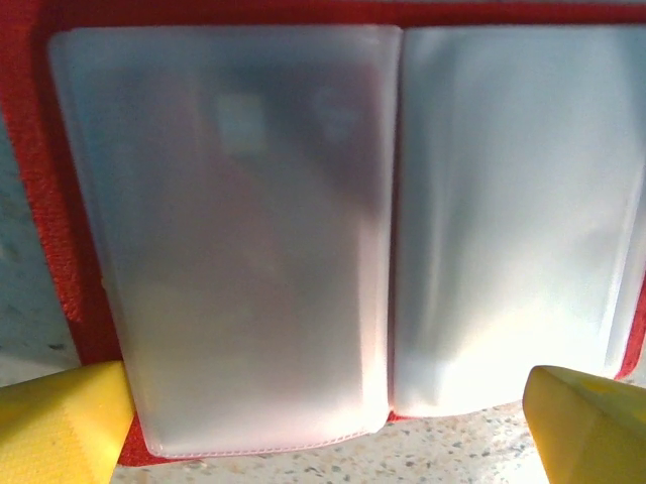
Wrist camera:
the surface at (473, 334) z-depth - 4.0 in.
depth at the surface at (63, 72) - 2.6 in.
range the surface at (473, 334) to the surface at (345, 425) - 1.6 in.
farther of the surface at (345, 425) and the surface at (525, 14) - The surface at (345, 425).
